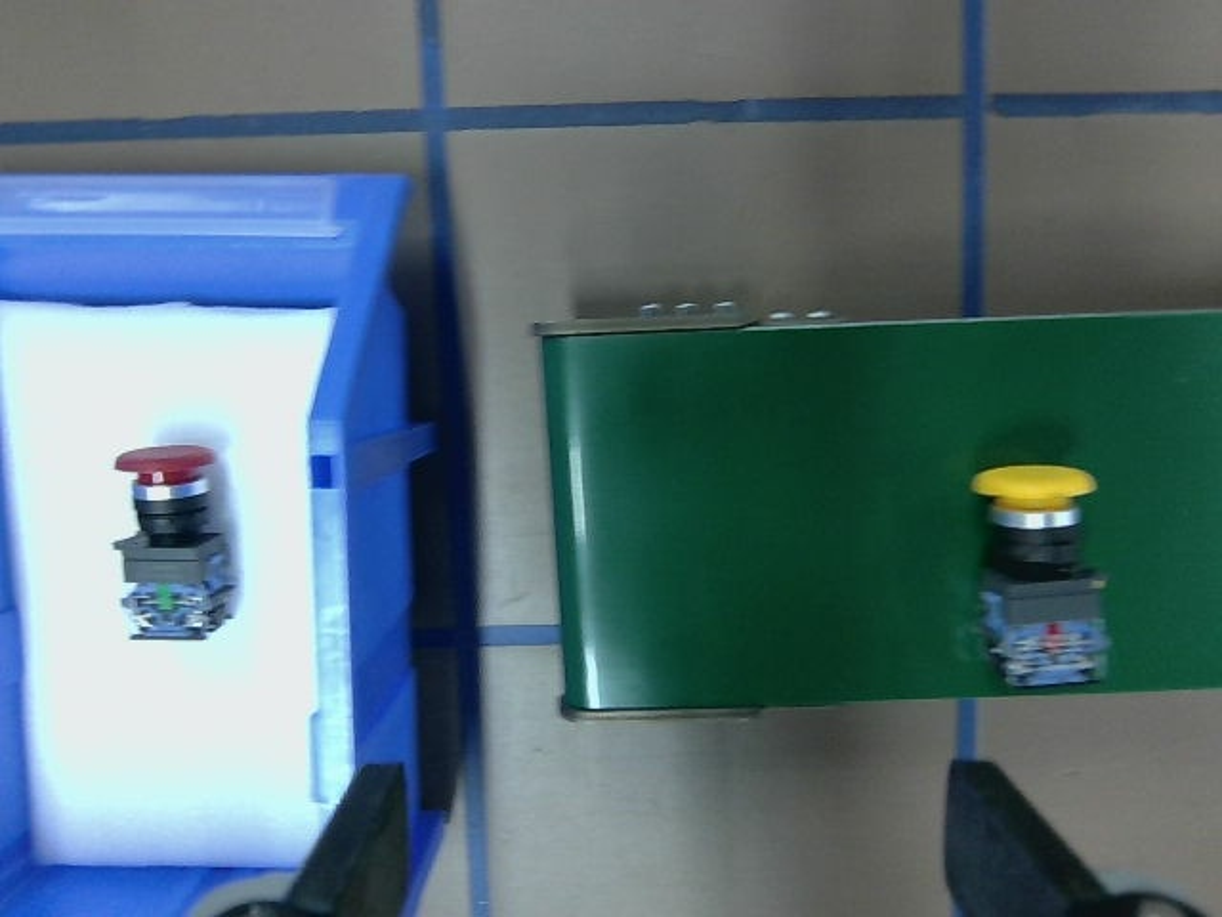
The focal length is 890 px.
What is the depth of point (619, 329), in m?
0.336
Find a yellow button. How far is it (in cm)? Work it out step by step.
Location: (1028, 488)
Edges: (972, 488), (1096, 488)
Apparent size = 1096 - 972 = 124 px
Actual size ~ 4.5 cm
Depth = focal length * actual size / apparent size = 890 * 4.5 / 124 = 32.3 cm
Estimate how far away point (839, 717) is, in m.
0.428
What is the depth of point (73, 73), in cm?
39.6
